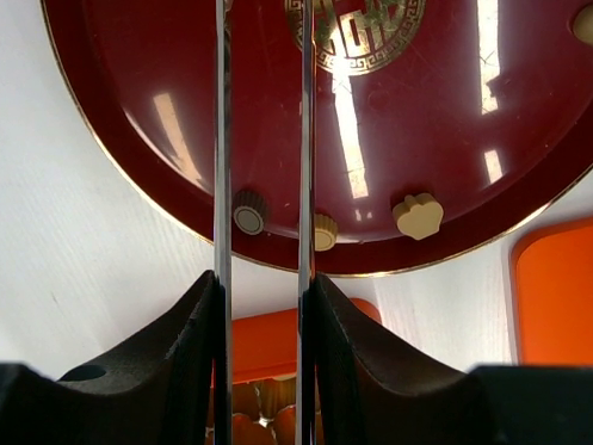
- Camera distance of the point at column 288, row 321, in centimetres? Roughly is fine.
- ~32 centimetres
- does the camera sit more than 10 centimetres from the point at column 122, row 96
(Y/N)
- Y
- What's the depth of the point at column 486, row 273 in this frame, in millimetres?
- ~317 millimetres
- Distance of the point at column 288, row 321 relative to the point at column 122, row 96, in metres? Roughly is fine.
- ~0.18 metres
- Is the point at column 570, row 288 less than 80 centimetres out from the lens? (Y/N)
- Y
